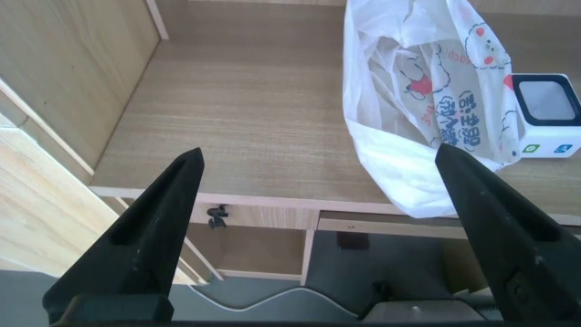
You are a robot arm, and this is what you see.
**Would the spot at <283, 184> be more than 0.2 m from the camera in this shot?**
Yes

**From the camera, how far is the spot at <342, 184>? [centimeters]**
41.0 cm

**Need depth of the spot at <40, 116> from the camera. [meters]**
0.331 m

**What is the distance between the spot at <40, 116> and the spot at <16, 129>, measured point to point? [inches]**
1.0 in

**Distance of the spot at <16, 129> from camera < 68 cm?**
Yes

